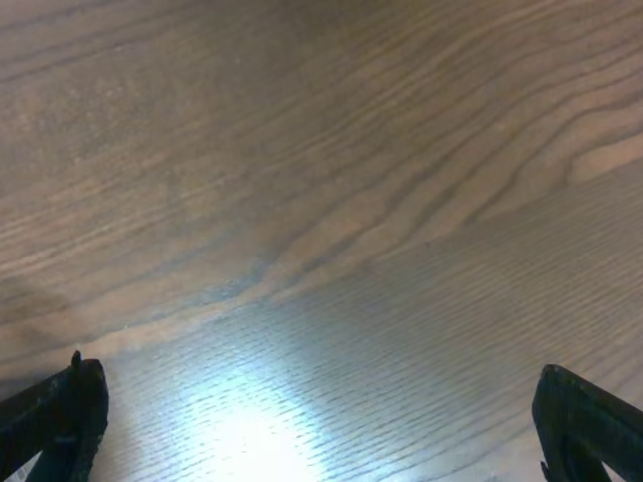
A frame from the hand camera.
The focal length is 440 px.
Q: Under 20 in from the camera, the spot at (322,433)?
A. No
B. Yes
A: B.
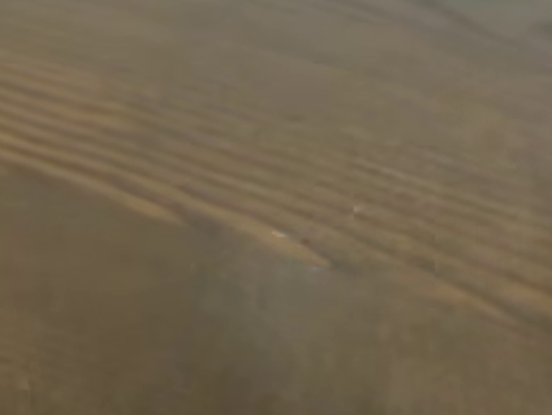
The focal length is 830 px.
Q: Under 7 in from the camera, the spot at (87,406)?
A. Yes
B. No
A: B.
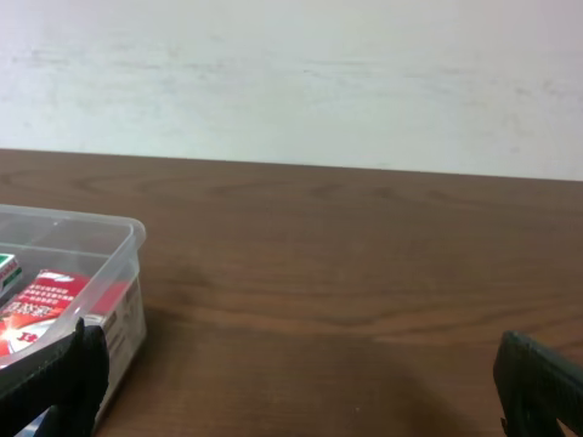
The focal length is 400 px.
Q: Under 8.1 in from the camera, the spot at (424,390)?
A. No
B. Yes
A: A.
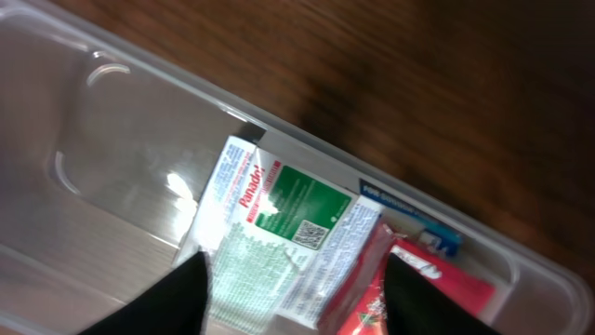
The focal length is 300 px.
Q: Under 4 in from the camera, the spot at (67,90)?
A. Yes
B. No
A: B.
